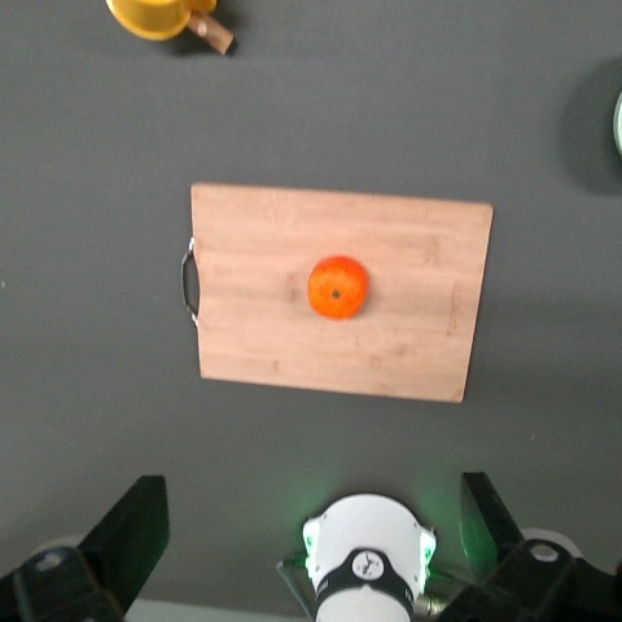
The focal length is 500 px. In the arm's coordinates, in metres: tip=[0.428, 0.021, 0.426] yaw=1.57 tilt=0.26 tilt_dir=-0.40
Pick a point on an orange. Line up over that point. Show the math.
Orange: at (338, 279)
Spot straight below the gripper: (376, 251)
Offset right in the picture ≈ -0.036 m
Offset up in the picture ≈ -0.019 m
Picture right, in the arm's axes = (cos(yaw), sin(yaw)) = (cos(1.57), sin(1.57)) = (0.001, 1.000)
Picture up, in the arm's axes = (-sin(yaw), cos(yaw)) = (-1.000, 0.001)
Move = offset right · picture right + offset up · picture up = -0.036 · (0.001, 1.000) + (-0.019) · (-1.000, 0.001) = (0.019, -0.036) m
Goal = tip + move = (0.428, 0.021) + (0.019, -0.036) = (0.447, -0.015) m
Distance to move = √(0.019² + (-0.036)²) = 0.041 m
Lined up already (within 0.02 m)? 0.041 ≥ 0.02, so no
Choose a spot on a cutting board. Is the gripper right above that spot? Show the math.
Cutting board: at (261, 239)
Spot straight below the gripper: (376, 251)
Offset right in the picture ≈ -0.129 m
Offset up in the picture ≈ 0.014 m
Picture right, in the arm's axes = (cos(yaw), sin(yaw)) = (cos(1.57), sin(1.57)) = (0.001, 1.000)
Picture up, in the arm's axes = (-sin(yaw), cos(yaw)) = (-1.000, 0.001)
Move = offset right · picture right + offset up · picture up = -0.129 · (0.001, 1.000) + 0.014 · (-1.000, 0.001) = (-0.014, -0.129) m
Goal = tip + move = (0.428, 0.021) + (-0.014, -0.129) = (0.414, -0.108) m
Distance to move = √((-0.014)² + (-0.129)²) = 0.130 m
Lined up (within 0.02 m)? 0.130 ≥ 0.02, so no
